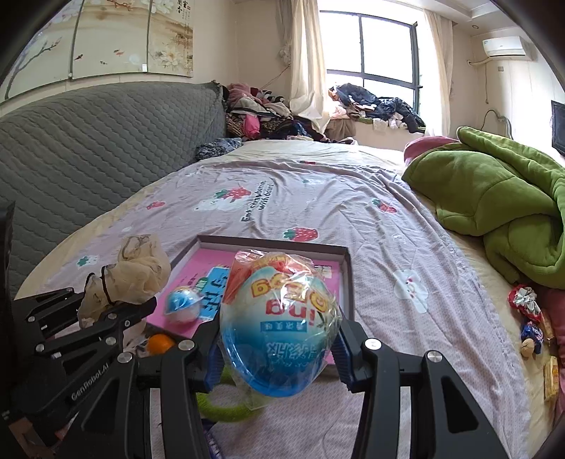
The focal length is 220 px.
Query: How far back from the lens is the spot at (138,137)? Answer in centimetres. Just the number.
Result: 77.9
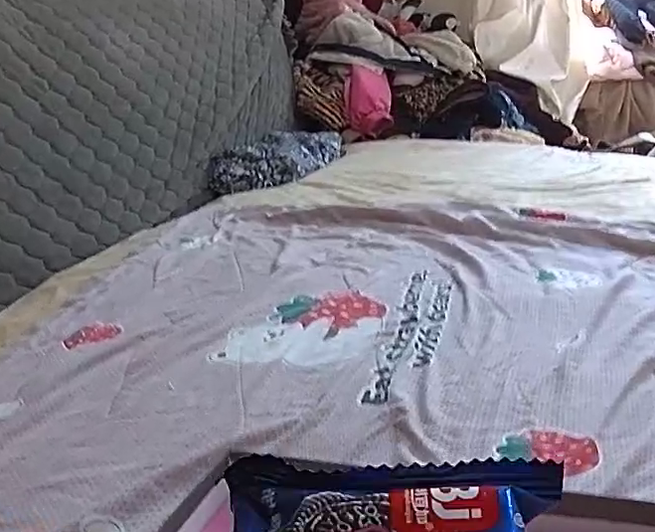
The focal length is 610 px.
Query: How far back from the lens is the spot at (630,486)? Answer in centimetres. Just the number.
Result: 34.0
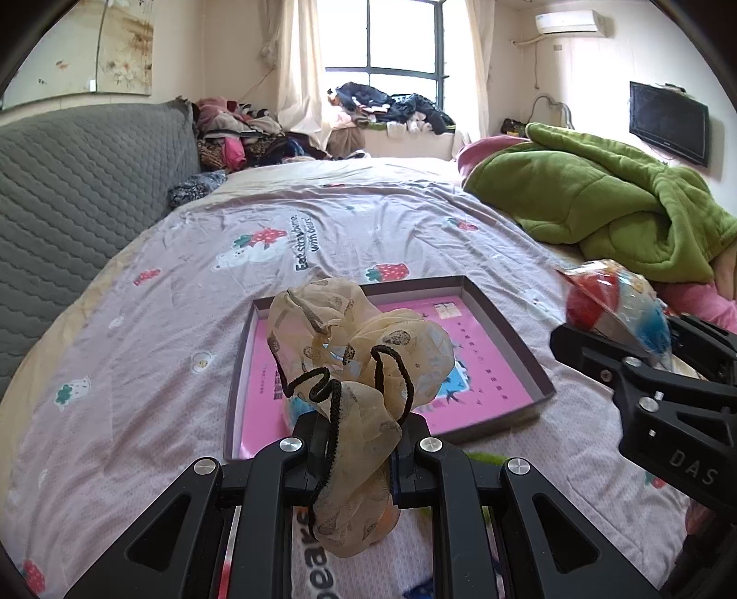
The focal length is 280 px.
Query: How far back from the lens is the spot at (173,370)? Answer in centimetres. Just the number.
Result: 28.0
